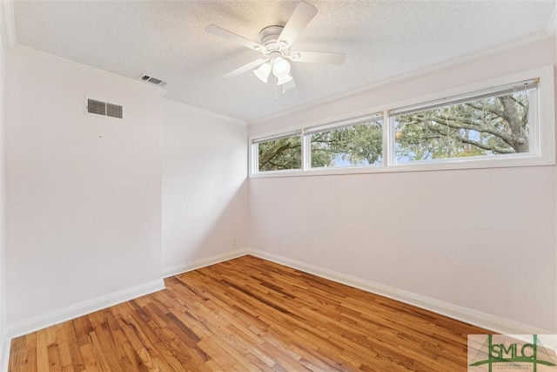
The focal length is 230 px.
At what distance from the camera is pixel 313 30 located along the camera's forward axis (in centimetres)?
179

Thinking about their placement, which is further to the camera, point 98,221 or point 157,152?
point 157,152

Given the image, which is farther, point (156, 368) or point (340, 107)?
point (340, 107)

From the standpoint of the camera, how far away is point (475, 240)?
2129 millimetres

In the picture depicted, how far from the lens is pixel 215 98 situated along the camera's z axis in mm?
3154

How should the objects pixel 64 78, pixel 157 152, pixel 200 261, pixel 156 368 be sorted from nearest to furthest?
pixel 156 368, pixel 64 78, pixel 157 152, pixel 200 261

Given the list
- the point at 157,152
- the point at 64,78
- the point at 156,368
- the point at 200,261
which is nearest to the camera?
the point at 156,368

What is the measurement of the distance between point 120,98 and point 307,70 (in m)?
2.06

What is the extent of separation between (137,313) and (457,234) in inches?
126

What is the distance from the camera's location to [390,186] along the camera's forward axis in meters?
2.64

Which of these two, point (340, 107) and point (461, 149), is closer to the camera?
point (461, 149)

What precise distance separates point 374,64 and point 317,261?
2508 millimetres

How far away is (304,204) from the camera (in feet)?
11.3

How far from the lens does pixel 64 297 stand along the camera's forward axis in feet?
7.17

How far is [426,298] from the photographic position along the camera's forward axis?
237cm

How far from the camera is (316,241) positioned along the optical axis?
3.30 meters

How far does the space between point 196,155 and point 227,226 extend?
130 centimetres

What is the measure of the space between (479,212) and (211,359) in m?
2.57

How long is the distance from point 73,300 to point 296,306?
2.17 meters

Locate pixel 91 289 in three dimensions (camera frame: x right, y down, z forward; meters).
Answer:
(-1.88, 1.04, 2.34)

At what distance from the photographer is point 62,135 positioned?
2.20 meters

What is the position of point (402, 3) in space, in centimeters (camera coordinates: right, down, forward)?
(82, -120, 153)

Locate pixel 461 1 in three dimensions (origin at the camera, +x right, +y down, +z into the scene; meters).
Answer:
(1.19, -1.20, 1.51)
